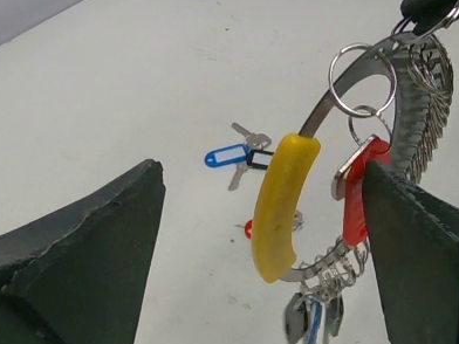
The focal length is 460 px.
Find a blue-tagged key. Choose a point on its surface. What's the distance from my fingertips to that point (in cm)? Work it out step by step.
Where the fingertips would meet: at (264, 169), depth: about 14.9 cm
Blue-tagged key: at (231, 155), depth: about 47.2 cm
Forward = object depth - fingertip depth = 47.2 - 14.9 = 32.3 cm
Right of the fingertips: about -3.4 cm
Down from the fingertips: about 2.5 cm
Distance = sqrt(forward^2 + right^2 + down^2) = sqrt(32.3^2 + (-3.4)^2 + 2.5^2) = 32.6 cm
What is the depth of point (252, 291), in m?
0.363
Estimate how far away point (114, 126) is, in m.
0.513
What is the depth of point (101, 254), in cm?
9.3
